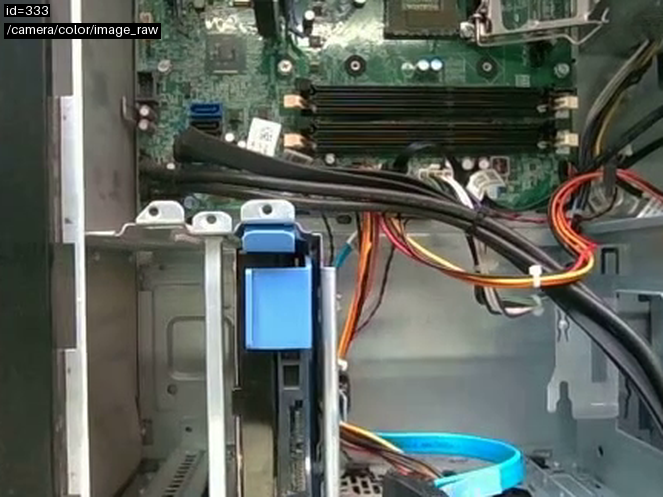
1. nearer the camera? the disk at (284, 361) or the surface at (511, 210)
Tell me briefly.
The disk at (284, 361).
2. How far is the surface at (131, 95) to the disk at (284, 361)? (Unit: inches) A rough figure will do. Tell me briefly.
I get 8 inches.
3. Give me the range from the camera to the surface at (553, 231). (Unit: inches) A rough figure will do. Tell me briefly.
Depth: 12 inches.
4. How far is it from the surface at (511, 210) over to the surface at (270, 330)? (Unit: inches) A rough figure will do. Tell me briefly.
The distance is about 8 inches.
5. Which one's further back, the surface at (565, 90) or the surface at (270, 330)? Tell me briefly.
The surface at (565, 90) lies farther out.
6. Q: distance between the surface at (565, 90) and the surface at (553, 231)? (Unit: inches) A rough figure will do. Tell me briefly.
Around 4 inches.
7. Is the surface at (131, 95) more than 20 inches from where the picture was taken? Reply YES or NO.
NO
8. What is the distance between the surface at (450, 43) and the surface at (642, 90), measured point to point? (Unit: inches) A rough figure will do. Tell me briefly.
I'd say 5 inches.
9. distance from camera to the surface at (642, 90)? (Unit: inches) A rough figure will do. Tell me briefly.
The camera is 14 inches from the surface at (642, 90).
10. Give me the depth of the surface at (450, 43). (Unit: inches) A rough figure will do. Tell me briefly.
That's 14 inches.
